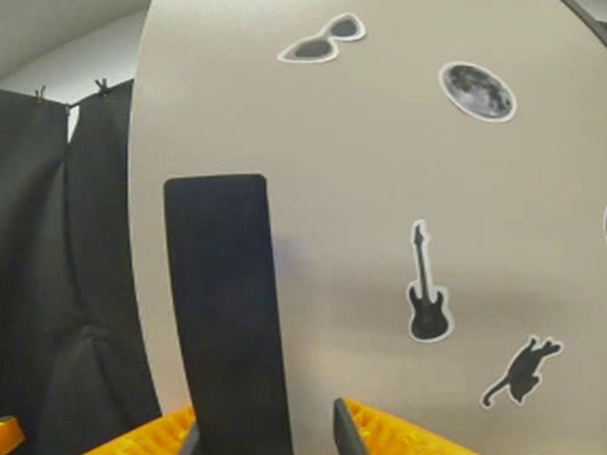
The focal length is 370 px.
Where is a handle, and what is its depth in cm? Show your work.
Location: (226, 333)
Endpoints: (179, 336), (279, 326)
Span in pixels = √((279 - 179)² + (336 - 326)²) = 100 px
Real span ≈ 3.5 cm
Distance from the camera = focal length · real span / span in pixels = 370 · 3.5 / 100 = 12.9 cm
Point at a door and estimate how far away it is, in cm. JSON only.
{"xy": [490, 297], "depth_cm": 14.5}
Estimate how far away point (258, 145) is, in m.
0.153
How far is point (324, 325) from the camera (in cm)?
15.3
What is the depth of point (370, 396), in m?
0.153
